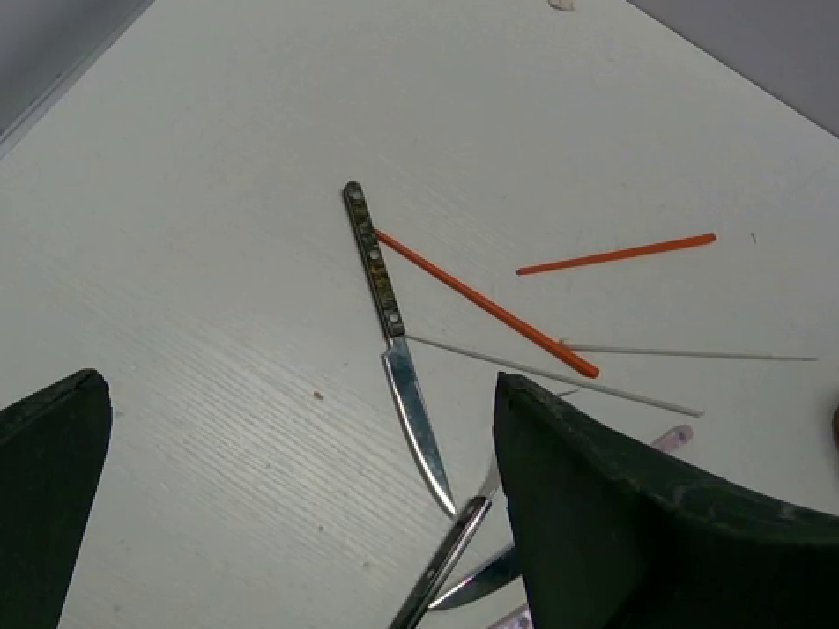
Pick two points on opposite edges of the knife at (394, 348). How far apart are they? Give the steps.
Physical size ≈ 22.3 cm
Endpoints: (348, 184), (439, 505)
Size in pixels = sqrt((439 - 348)^2 + (505 - 184)^2) = 334 px
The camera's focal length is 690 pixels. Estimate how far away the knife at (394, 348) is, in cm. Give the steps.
Distance from the camera = focal length * physical size / size in pixels = 690 * 22.3 / 334 = 46.1 cm
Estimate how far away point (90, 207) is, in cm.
44.2
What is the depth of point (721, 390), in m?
0.512
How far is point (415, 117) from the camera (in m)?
0.533
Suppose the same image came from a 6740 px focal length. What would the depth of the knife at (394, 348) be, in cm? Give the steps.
Distance from the camera = focal length * physical size / size in pixels = 6740 * 22.3 / 334 = 450.0 cm
